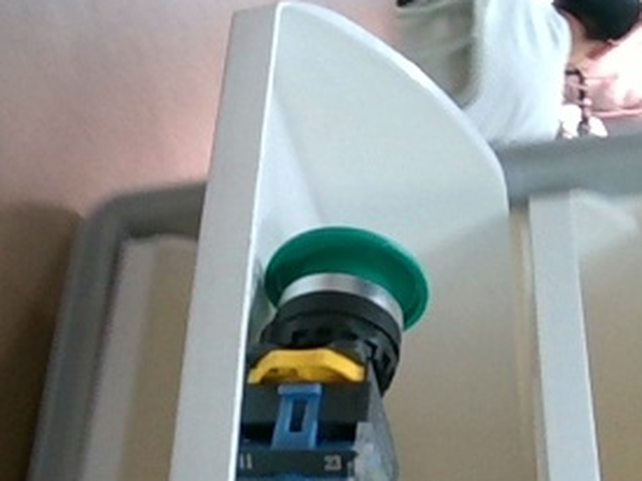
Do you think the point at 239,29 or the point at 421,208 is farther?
the point at 421,208

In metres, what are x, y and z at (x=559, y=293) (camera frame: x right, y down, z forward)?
(0.066, 0.015, 0.260)

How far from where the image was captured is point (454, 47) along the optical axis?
6.766ft

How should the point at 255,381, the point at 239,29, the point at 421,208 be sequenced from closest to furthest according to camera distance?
1. the point at 255,381
2. the point at 239,29
3. the point at 421,208

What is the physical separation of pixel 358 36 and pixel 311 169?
0.038 metres

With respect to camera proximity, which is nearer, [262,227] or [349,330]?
[349,330]

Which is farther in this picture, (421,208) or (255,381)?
(421,208)

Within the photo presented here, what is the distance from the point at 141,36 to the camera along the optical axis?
0.375 m

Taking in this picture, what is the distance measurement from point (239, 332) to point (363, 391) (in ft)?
0.105

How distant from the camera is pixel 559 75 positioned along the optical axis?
2103mm

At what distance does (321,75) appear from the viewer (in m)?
0.236

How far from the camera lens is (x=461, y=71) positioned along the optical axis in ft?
6.686

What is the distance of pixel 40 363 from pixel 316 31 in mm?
126

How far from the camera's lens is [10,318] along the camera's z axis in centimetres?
25.2

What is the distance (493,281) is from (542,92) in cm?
183.7

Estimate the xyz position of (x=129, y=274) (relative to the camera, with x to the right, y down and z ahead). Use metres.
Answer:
(-0.061, 0.011, 0.285)

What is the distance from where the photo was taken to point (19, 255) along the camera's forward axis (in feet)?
0.855

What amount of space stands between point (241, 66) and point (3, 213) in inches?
3.58

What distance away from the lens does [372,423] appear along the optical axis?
0.605 feet

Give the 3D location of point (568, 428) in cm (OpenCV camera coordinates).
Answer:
(6.3, 4.9, 23.5)

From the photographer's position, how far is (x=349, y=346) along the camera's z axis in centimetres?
19.5

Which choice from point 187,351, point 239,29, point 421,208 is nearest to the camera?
point 187,351

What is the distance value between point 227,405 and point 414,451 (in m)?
0.160
